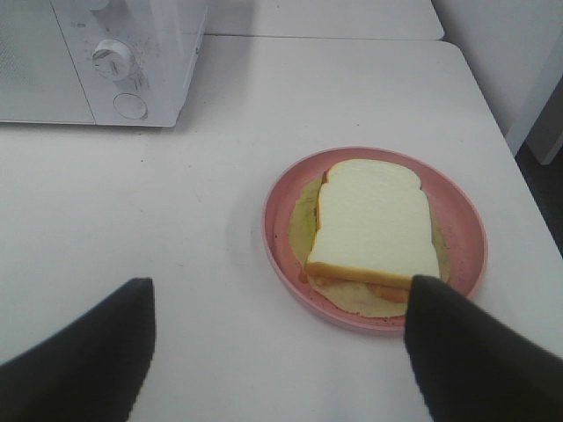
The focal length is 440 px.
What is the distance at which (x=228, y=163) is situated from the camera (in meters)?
0.499

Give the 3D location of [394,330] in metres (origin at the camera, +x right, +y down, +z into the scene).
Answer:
(0.087, 0.105, 0.339)

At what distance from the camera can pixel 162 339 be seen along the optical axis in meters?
0.359

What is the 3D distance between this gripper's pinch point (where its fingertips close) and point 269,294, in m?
0.273

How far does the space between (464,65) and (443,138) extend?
0.589 feet

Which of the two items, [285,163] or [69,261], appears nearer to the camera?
[69,261]

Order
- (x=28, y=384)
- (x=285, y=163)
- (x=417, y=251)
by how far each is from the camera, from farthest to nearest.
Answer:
1. (x=285, y=163)
2. (x=417, y=251)
3. (x=28, y=384)

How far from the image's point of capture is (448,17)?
2.504ft

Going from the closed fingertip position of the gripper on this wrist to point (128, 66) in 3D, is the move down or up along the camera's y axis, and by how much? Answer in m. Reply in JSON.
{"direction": "up", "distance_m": 0.159}

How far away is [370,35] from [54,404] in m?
0.718

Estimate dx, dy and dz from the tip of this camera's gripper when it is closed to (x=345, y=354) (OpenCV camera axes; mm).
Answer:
(51, 97, 231)

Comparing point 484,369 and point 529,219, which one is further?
point 529,219

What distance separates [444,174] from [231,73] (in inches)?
12.59

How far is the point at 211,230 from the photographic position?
0.434 metres

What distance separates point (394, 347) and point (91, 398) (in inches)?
12.39

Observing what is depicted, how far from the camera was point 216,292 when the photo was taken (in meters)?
0.388

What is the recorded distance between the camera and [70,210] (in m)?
0.449

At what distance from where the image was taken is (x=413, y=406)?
0.326 metres

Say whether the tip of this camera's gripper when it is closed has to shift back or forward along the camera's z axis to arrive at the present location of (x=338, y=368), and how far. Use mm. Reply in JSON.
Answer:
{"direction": "forward", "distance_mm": 223}

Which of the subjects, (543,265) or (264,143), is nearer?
(543,265)

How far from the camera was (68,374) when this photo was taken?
0.240ft

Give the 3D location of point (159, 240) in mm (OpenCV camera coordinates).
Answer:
(-117, 46, 425)

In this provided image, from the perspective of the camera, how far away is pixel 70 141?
0.519 m

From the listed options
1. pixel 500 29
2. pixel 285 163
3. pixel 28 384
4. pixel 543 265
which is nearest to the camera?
pixel 28 384

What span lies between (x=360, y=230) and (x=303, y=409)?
0.145 m

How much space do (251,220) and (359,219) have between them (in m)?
0.116

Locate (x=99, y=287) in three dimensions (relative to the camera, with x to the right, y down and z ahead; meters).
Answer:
(-0.160, 0.083, 0.390)
